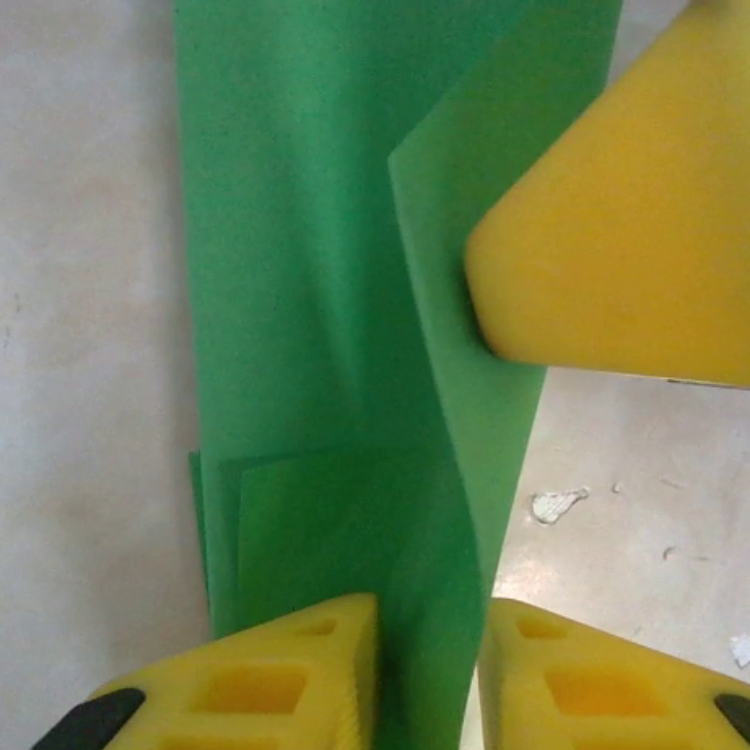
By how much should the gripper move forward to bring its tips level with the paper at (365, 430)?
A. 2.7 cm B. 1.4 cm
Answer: B
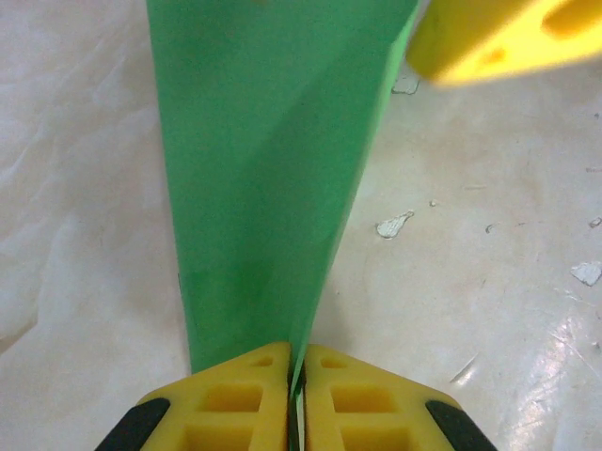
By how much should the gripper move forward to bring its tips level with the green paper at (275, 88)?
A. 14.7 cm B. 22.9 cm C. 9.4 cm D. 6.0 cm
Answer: D
